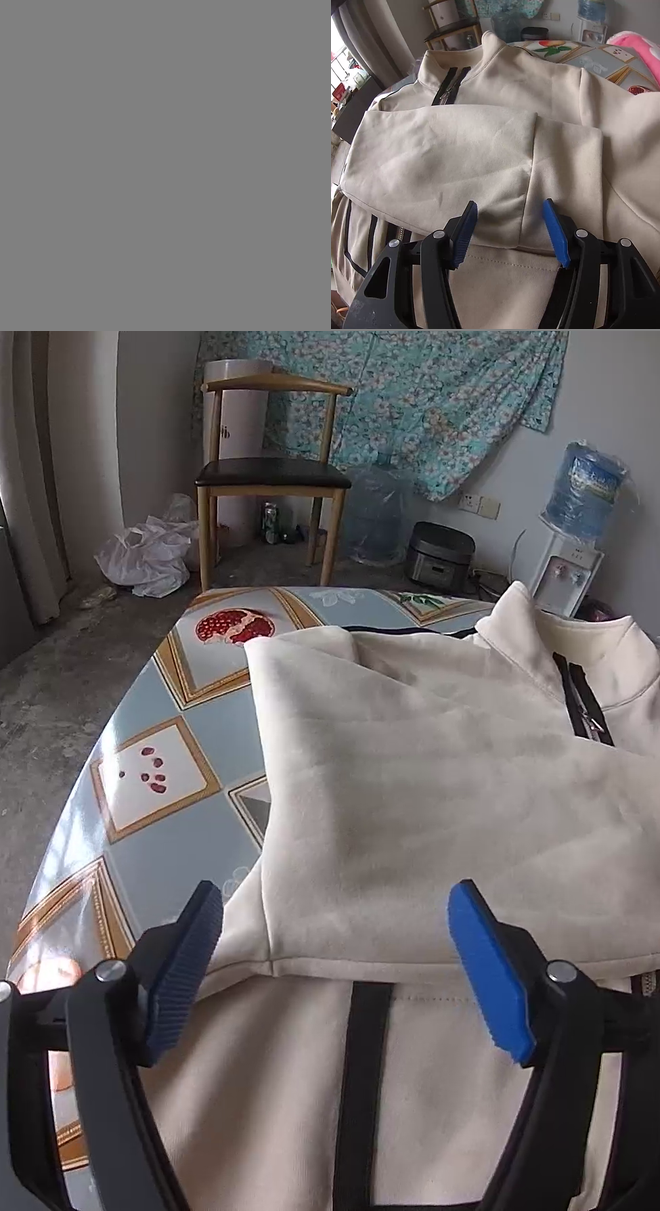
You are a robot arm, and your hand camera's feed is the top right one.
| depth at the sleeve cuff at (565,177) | 10.5 cm |
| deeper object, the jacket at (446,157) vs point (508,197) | the jacket at (446,157) |
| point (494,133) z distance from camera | 12.6 cm |
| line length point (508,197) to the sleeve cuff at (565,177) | 4.3 cm |
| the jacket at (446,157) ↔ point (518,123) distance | 6.8 cm |
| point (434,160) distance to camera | 13.4 cm |
